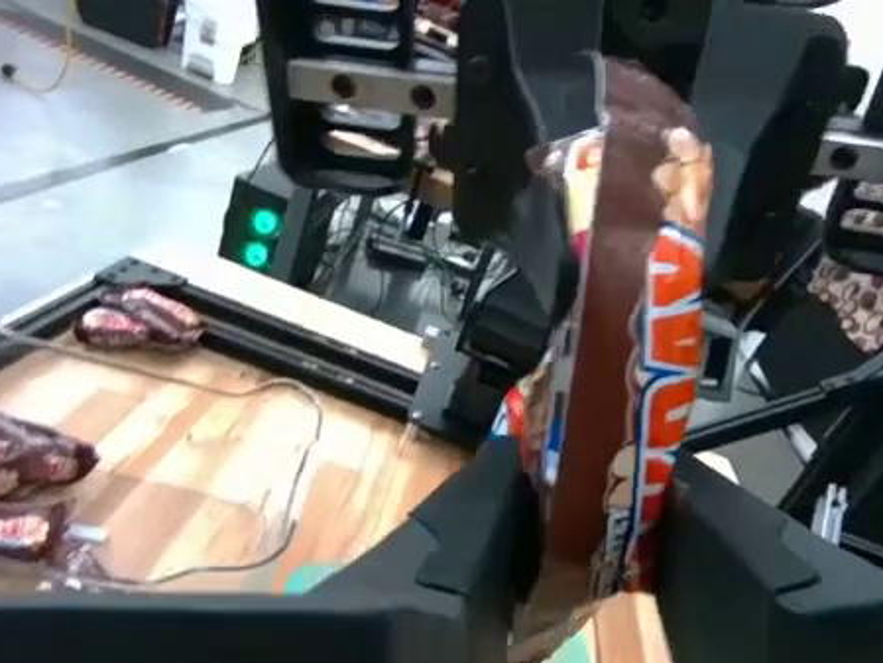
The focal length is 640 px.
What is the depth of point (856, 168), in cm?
15.3
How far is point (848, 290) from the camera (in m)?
3.169
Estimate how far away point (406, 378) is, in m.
0.673
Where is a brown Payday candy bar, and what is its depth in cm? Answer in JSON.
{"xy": [594, 414], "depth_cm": 7.8}
